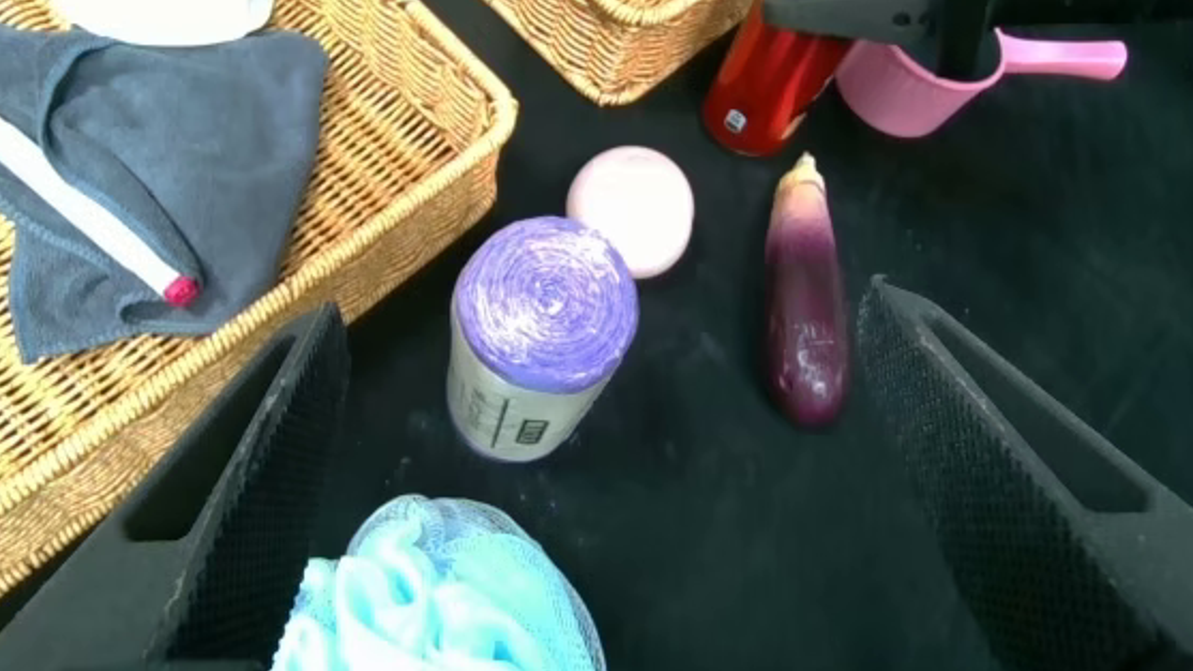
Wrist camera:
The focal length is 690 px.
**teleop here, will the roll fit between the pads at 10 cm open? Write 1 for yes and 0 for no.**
1

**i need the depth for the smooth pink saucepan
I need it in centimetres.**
Around 41.7 cm

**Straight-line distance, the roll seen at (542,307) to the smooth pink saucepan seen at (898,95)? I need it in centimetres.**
Around 31.5 cm

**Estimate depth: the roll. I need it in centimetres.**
Around 23.1 cm

